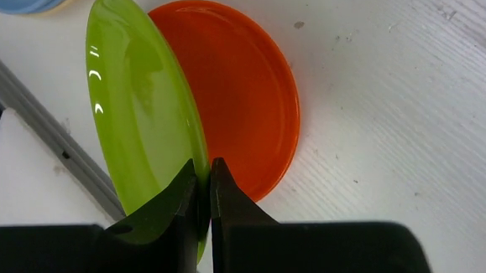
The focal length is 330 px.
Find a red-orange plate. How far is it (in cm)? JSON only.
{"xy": [247, 95], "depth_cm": 21.7}
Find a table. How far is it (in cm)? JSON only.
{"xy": [385, 28], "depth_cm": 18.1}
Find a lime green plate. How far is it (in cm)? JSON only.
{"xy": [138, 111], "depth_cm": 20.5}
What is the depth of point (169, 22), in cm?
22.8
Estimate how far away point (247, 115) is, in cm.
22.0
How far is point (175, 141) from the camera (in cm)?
18.5
